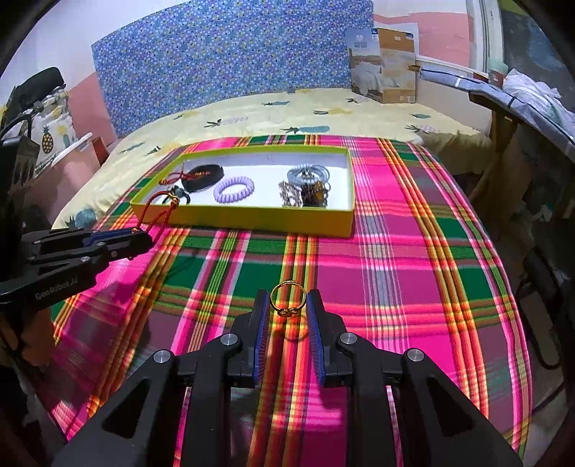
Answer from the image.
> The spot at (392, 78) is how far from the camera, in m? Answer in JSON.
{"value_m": 0.953}
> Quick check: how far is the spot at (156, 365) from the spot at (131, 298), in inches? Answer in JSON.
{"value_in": 6.2}
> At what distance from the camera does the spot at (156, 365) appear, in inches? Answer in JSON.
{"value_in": 2.3}
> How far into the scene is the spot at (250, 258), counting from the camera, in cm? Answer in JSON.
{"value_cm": 20.1}
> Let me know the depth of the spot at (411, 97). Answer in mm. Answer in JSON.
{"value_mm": 1049}
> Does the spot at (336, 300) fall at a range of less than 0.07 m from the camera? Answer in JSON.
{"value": false}
